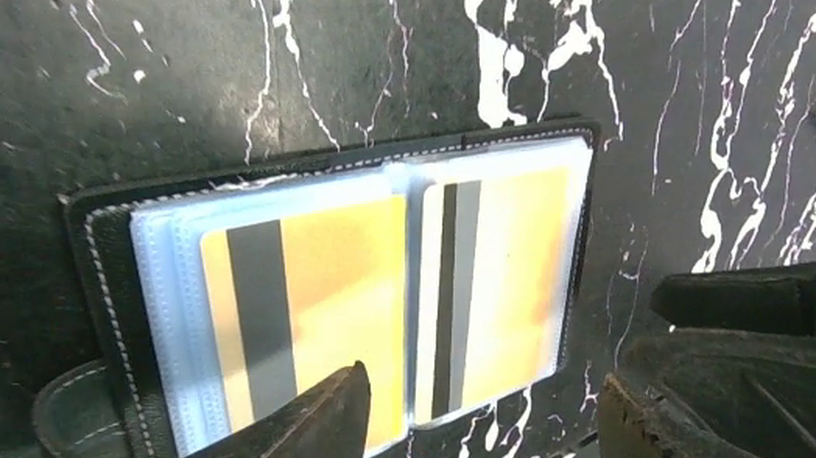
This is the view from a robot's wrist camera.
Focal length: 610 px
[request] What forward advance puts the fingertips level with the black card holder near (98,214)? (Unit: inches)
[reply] About 0.5 in
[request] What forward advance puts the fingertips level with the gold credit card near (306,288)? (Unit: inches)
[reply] About 0.9 in
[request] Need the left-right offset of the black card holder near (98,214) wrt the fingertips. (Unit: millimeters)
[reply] 80 mm left
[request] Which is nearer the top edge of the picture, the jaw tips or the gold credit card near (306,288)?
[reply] The gold credit card near (306,288)
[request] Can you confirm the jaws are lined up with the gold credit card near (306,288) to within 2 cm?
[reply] No
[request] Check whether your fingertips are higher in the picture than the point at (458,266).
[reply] No
